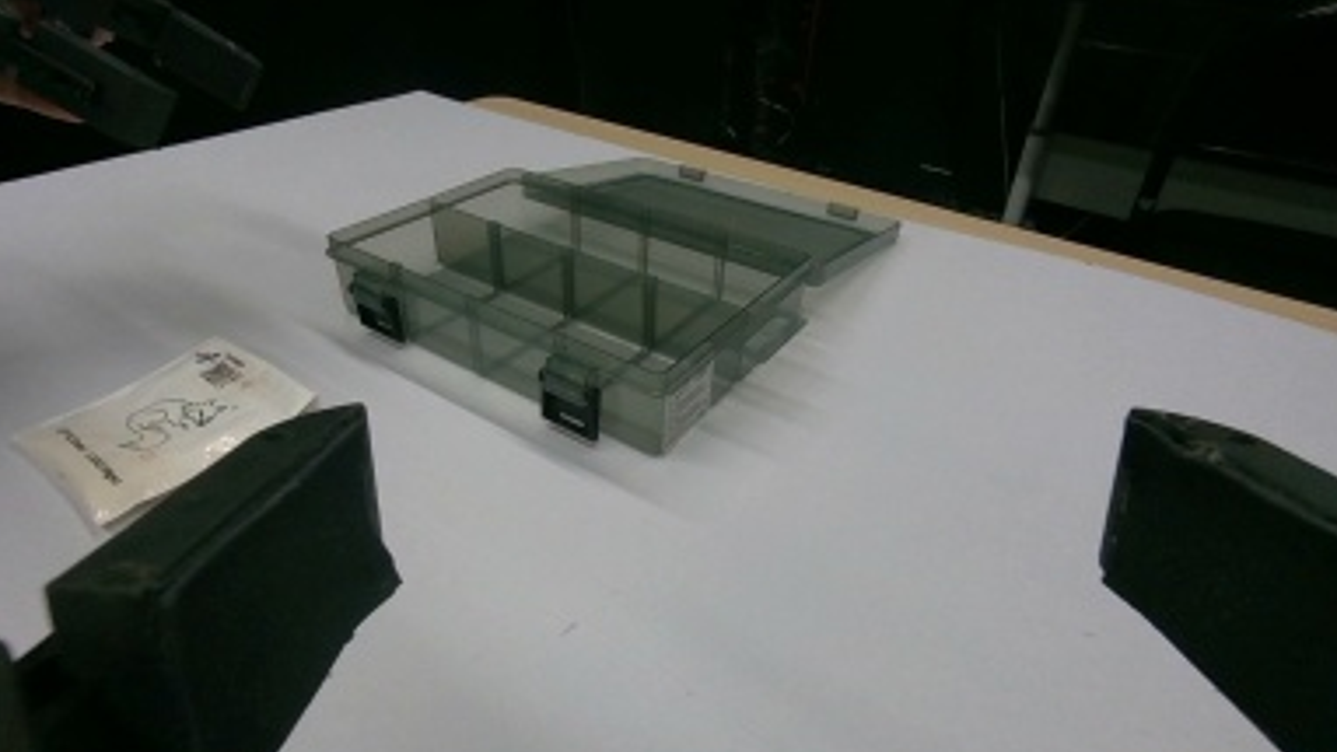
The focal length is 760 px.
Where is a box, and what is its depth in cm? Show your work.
Pixel: (596, 278)
Edges: (340, 230), (785, 339)
Size in pixels = √((785 - 340)² + (339 - 230)²) = 458 px
Actual size ≈ 22.2 cm
Distance from the camera = focal length × actual size / size in pixels = 760 × 22.2 / 458 = 36.8 cm
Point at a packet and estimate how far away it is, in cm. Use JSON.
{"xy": [169, 410], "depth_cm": 31.2}
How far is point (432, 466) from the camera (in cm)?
29.0
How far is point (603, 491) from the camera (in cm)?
28.2
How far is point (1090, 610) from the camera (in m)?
0.24
